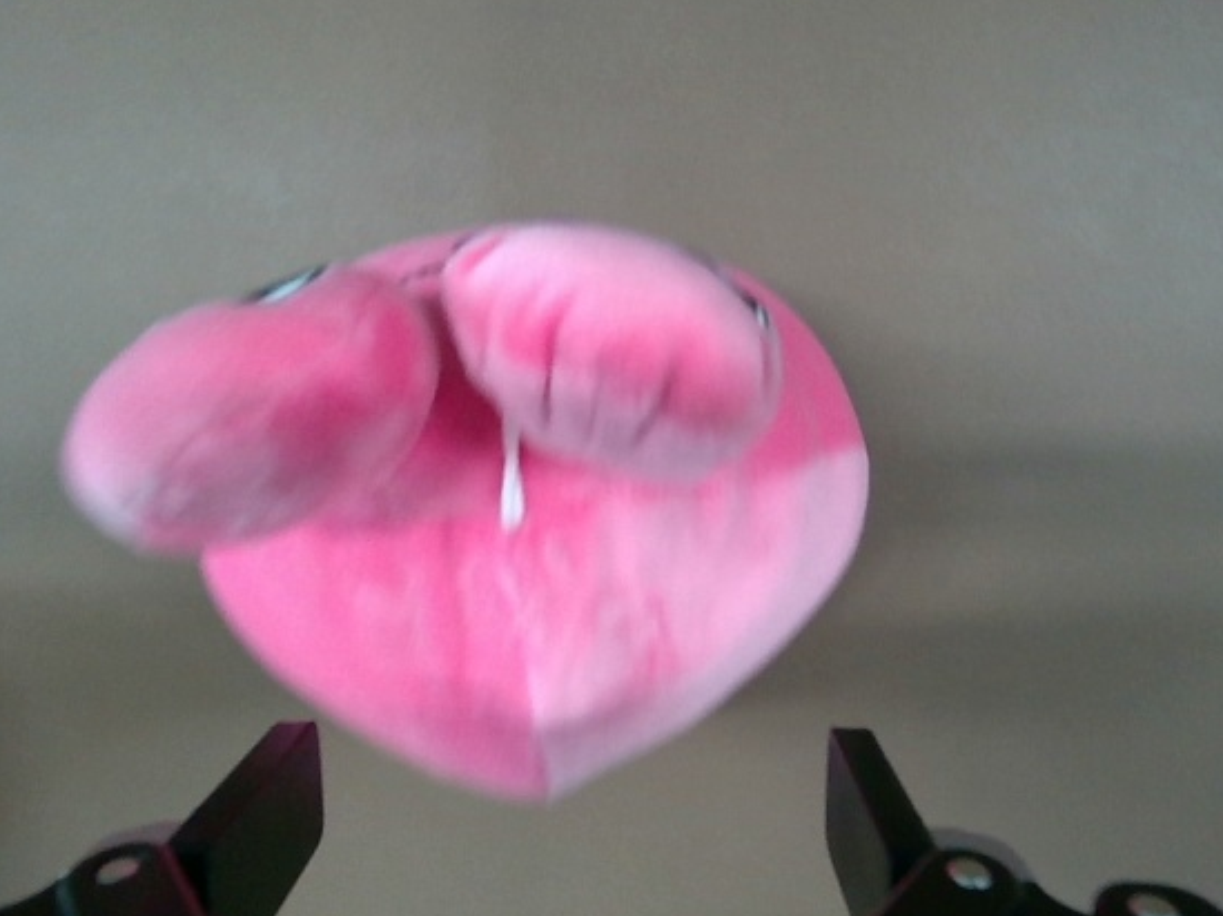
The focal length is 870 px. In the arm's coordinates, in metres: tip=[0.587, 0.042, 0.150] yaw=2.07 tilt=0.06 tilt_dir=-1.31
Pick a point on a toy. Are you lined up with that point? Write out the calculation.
Toy: pixel (513, 486)
Spot straight below the gripper: (595, 701)
Error right in the image ≈ -0.015 m
Error up in the image ≈ 0.047 m
Image right, in the arm's axes = (cos(yaw), sin(yaw)) = (cos(2.07), sin(2.07)) = (-0.479, 0.878)
Image up, in the arm's axes = (-sin(yaw), cos(yaw)) = (-0.878, -0.479)
Move = error right × image right + error up × image up = -0.015 × (-0.479, 0.878) + 0.047 × (-0.878, -0.479) = (-0.034, -0.036) m
New position = tip + move = (0.587, 0.042) + (-0.034, -0.036) = (0.553, 0.006) m
Length of the move = √((-0.034)² + (-0.036)²) = 0.050 m
Lined up (within 0.02 m)? 0.050 ≥ 0.02, so no
